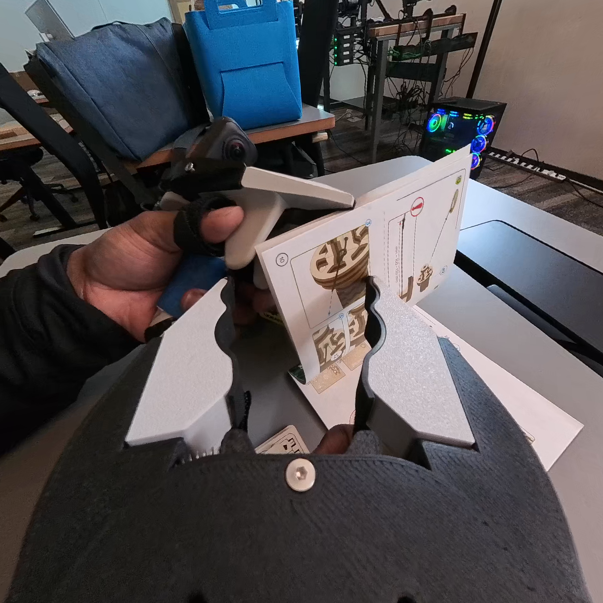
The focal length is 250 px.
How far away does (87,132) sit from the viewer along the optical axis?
66.0 centimetres

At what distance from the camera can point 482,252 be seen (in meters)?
0.301

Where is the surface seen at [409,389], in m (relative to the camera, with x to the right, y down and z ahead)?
(0.031, 0.025, 0.073)

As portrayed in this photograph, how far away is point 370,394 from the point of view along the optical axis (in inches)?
2.80

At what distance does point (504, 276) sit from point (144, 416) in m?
0.335

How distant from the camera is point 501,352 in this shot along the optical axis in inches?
8.35

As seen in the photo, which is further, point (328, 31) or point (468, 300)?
point (328, 31)

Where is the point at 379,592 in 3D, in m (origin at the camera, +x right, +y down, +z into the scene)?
(0.012, 0.044, 0.038)

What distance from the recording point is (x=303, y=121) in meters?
0.846

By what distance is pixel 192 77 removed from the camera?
0.849m

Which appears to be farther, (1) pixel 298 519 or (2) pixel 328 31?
(2) pixel 328 31

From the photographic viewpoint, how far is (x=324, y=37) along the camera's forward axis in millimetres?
949

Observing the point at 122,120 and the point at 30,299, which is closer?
the point at 30,299

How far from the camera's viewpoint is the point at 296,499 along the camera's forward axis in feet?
0.155

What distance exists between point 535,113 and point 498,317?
278.0 centimetres

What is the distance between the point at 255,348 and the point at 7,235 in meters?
3.261

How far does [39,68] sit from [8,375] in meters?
0.804

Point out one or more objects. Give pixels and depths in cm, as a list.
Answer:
- white sheet (525, 410): 18.0 cm
- lit computer case (463, 127): 187.5 cm
- dark blue bag (114, 84): 67.3 cm
- blue tote (251, 62): 72.0 cm
- grey table (473, 310): 24.4 cm
- booklet (375, 248): 14.0 cm
